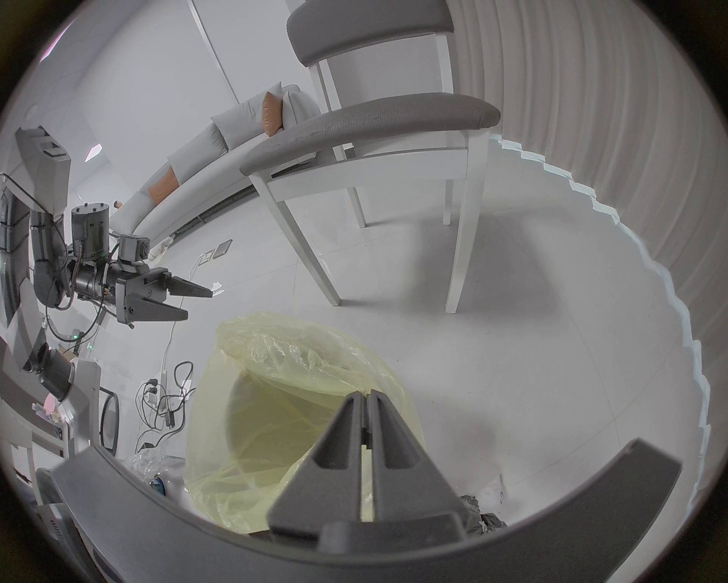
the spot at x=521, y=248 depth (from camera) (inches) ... 21
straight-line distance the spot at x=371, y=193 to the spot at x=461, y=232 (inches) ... 31
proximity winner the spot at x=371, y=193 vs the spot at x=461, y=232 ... spot at x=461, y=232
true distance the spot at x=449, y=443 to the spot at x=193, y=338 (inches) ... 39
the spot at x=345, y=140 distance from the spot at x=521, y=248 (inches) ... 25
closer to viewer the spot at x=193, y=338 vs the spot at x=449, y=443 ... spot at x=449, y=443
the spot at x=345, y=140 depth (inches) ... 8
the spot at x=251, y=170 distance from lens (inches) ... 10
